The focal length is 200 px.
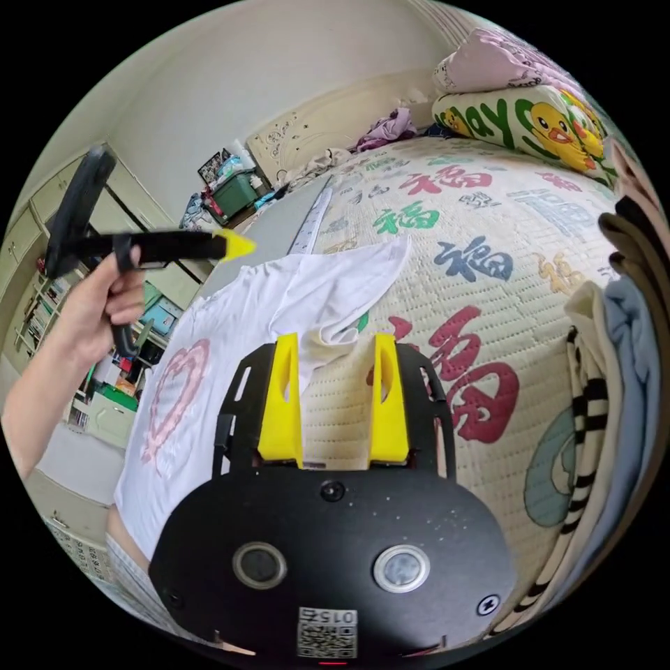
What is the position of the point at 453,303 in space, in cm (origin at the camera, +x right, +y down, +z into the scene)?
(11.1, -3.5, 16.4)

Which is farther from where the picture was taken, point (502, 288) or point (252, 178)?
point (252, 178)

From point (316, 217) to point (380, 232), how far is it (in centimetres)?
26.8

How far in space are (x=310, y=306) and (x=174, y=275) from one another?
2707mm

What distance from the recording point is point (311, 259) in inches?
13.25

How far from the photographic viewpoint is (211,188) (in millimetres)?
1268

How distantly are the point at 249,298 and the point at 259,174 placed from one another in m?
1.883

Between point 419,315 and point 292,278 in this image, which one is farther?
point 292,278

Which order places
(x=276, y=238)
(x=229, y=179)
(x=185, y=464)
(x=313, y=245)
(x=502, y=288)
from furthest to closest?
(x=229, y=179)
(x=276, y=238)
(x=313, y=245)
(x=185, y=464)
(x=502, y=288)

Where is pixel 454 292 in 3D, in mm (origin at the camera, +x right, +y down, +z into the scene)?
(116, -49, 170)

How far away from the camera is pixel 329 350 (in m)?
0.192

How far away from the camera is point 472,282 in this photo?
6.53 inches

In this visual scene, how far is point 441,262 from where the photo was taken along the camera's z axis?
0.196 metres

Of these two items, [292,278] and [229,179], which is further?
[229,179]

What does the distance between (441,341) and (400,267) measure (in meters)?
0.114

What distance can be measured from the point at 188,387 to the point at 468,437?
0.398 m

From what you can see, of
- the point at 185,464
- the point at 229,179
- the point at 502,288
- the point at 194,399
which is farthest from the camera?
the point at 229,179

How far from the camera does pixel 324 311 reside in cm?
23.3

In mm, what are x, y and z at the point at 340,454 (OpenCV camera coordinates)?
(4, 90, 143)

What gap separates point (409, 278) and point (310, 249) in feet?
0.785

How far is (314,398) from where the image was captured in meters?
0.184

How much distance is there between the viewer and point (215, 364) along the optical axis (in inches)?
11.10

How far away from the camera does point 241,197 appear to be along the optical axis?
137.1 cm
